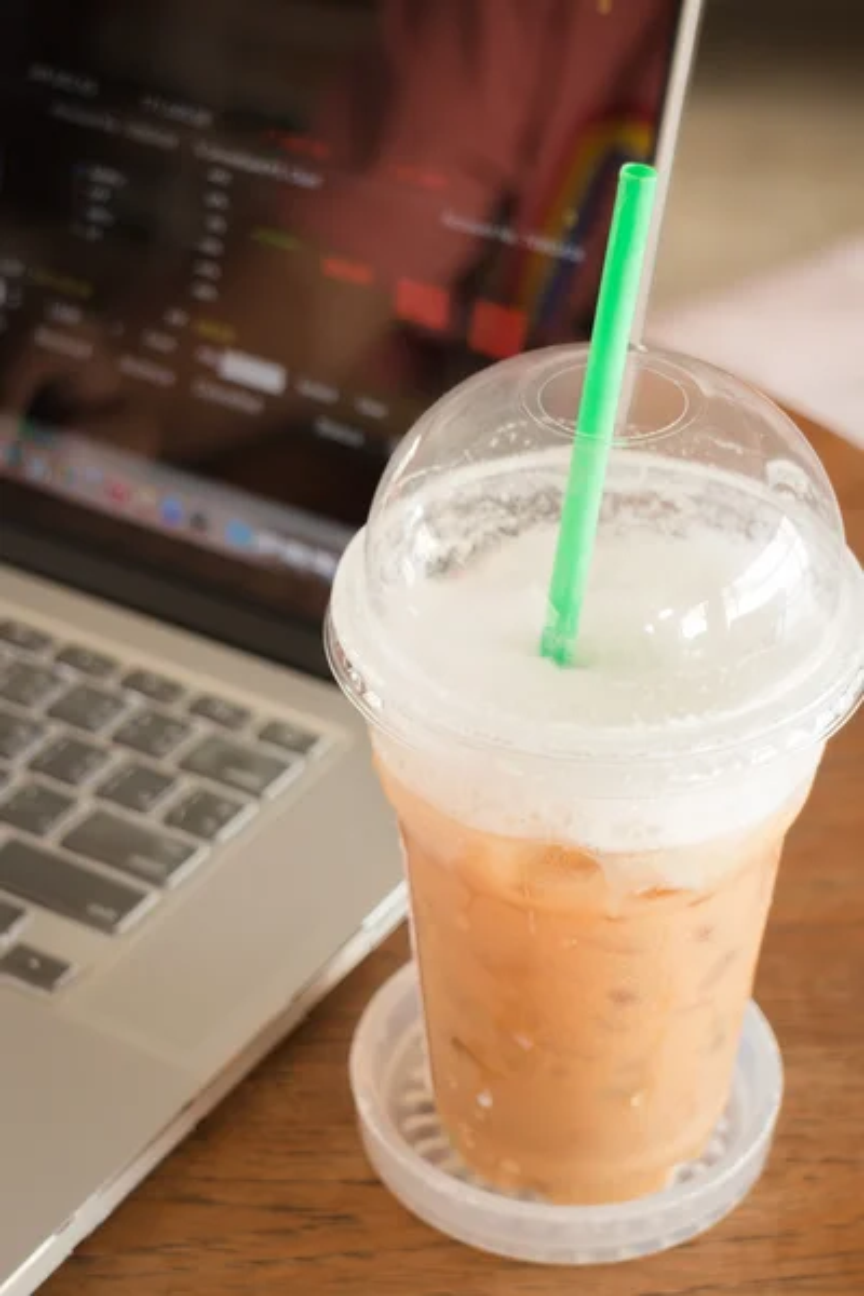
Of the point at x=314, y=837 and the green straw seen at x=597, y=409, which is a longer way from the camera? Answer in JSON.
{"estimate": "point at x=314, y=837"}
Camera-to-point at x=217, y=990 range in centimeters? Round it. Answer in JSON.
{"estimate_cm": 57}
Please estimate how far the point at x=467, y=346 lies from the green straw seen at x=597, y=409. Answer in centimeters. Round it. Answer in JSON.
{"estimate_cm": 17}
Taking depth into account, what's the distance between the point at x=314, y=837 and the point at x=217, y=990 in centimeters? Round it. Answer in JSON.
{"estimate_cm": 6}
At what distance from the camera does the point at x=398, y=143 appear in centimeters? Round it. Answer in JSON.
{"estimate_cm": 62}
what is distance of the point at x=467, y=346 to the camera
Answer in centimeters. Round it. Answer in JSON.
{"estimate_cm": 63}
